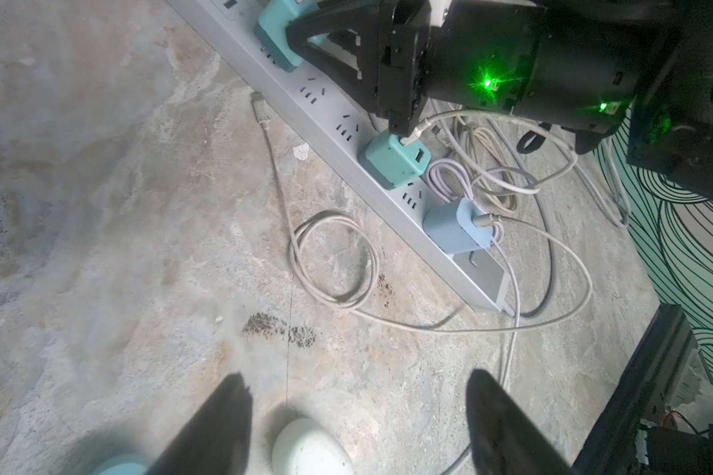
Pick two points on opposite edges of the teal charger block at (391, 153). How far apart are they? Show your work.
Actual size ~ 4.5 cm
Edge pixels: (374, 137), (416, 178)
Size in pixels = sqrt((416 - 374)**2 + (178 - 137)**2) = 59 px
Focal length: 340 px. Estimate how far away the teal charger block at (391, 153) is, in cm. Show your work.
Distance from the camera = focal length * actual size / size in pixels = 340 * 4.5 / 59 = 25.9 cm
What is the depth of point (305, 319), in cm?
26.9
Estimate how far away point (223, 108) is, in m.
0.281
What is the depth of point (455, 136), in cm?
42.1
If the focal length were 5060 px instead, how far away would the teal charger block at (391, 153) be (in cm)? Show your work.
Distance from the camera = focal length * actual size / size in pixels = 5060 * 4.5 / 59 = 385.9 cm
